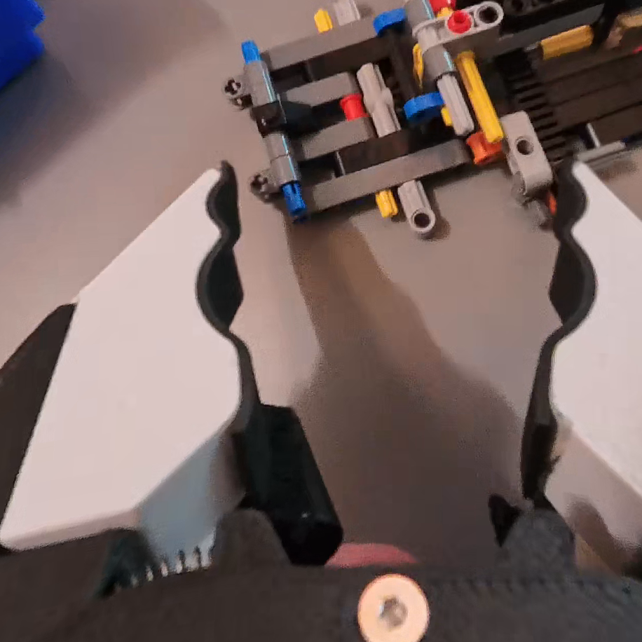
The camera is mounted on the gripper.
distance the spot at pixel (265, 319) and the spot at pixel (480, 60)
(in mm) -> ~96 mm.
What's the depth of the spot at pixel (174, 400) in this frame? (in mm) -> ~79 mm.
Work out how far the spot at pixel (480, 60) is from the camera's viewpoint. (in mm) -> ~144 mm.
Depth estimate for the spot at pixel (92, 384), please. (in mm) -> ~83 mm.
